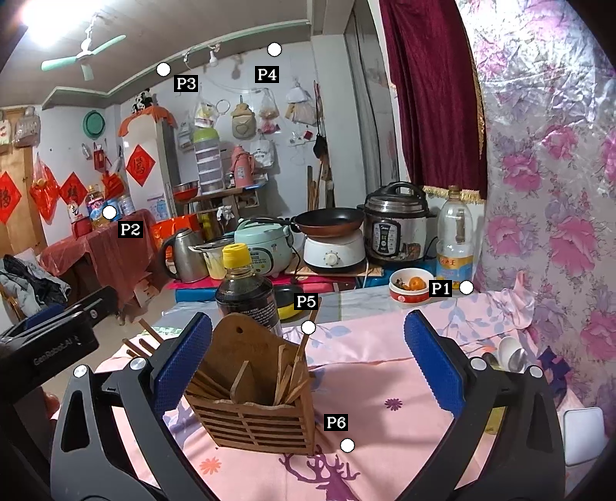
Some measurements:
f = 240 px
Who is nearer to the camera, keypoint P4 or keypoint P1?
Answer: Keypoint P1
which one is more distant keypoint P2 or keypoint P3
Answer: Keypoint P3
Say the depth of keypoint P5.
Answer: 23.5 cm
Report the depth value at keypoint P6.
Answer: 22.8 cm
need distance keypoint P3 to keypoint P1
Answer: 291.2 cm
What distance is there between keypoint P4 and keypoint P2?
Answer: 214.5 cm
